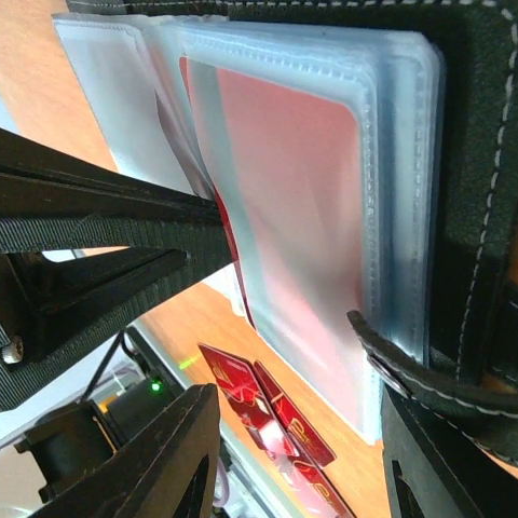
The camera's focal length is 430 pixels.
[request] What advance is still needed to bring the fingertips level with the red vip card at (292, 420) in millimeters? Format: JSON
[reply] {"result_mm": 69}
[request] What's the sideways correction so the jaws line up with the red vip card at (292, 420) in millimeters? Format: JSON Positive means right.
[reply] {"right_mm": -4}
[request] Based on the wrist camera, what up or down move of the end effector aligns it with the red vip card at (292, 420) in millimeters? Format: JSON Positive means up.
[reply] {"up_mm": -78}
